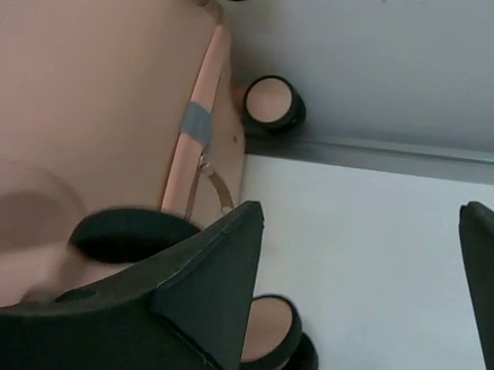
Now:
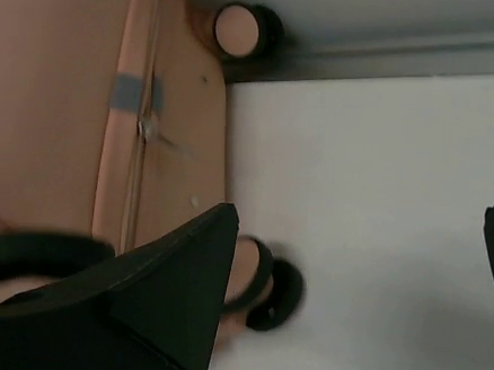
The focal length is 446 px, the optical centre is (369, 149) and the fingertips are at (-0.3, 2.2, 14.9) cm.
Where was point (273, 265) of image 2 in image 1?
[300, 331]
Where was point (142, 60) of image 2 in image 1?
[212, 97]
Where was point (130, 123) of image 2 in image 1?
[196, 152]
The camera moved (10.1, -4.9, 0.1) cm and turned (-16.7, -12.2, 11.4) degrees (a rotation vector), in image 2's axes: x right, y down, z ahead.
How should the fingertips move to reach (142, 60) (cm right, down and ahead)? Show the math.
In image 1: (212, 97)
Lens distortion: small
Without the rotation = (212, 97) rotated by (16.7, 12.2, -11.4) degrees = (285, -12)
Parallax in x = 285 − 142 = 143 px
Pixels from centre = 285 − 369 = -84 px
Depth = (focal length × move right − pixels from centre × move ahead) / parallax = (446 × 10.1 − (-84) × 0.1) / 143 = (4504.6 − (-8.4)) / 143 = 4513 / 143 = 31.6 cm
Right of the camera ≈ -16.3 cm
Down from the camera ≈ -6.4 cm
Offset = (right, down, depth) − fingertips = (-16.3, -6.4, 31.6) − (-0.3, 2.2, 14.9) = (-16.0, -8.6, 16.7) cm
Between the fingers? no
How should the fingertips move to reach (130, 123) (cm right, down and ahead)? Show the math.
In image 1: (196, 152)
Lens distortion: small
Without the rotation = (196, 152) rotated by (16.7, 12.2, -11.4) degrees = (286, 47)
Parallax in x = 286 − 130 = 156 px
Pixels from centre = 286 − 369 = -83 px
Depth = (focal length × move right − pixels from centre × move ahead) / parallax = (446 × 10.1 − (-83) × 0.1) / 156 = (4504.6 − (-8.3)) / 156 = 4512.9 / 156 = 28.9 cm
Right of the camera ≈ -15.7 cm
Down from the camera ≈ -1.7 cm
Offset = (right, down, depth) − fingertips = (-15.7, -1.7, 28.9) − (-0.3, 2.2, 14.9) = (-15.4, -3.9, 14.0) cm
Between the fingers? no
